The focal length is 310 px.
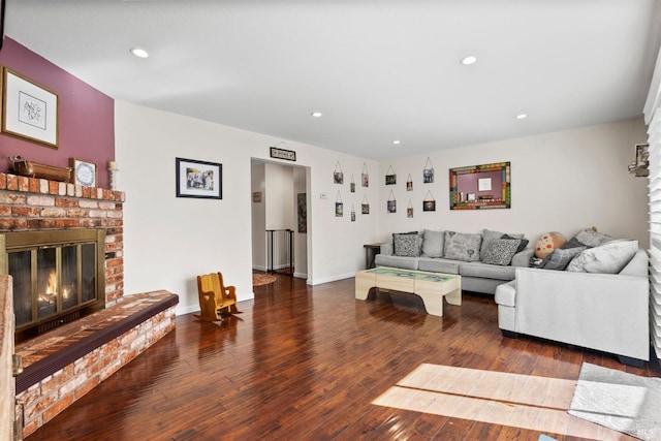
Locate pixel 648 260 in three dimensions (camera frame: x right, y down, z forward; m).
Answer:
(2.68, 0.34, 2.63)

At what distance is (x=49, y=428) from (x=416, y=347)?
8.44 feet

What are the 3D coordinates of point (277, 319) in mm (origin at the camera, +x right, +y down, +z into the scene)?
(-615, 1147, 3613)

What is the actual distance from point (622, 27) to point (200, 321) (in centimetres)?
455

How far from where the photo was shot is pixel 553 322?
2.78m

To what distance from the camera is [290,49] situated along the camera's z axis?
239 cm

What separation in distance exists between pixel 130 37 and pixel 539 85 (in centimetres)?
362

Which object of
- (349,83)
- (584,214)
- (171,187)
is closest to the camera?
(349,83)

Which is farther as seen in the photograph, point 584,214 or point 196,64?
point 584,214

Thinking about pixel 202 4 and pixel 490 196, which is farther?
pixel 490 196

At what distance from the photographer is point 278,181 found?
7438mm

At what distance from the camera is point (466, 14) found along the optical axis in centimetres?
203

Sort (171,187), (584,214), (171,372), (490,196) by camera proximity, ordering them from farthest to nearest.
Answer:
(490,196)
(584,214)
(171,187)
(171,372)

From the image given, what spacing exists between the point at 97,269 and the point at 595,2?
4.25 metres

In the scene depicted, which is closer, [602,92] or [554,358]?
[554,358]

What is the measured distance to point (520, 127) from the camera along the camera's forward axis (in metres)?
4.57

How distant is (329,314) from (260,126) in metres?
2.67

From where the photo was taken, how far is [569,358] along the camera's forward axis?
8.43 ft

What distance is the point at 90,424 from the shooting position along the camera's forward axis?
1769 millimetres

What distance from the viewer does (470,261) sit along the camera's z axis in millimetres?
5129

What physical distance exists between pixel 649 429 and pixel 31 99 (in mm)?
4580

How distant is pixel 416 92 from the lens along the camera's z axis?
10.7 ft

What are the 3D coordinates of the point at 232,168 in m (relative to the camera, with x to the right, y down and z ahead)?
(-1.36, -0.72, 4.37)
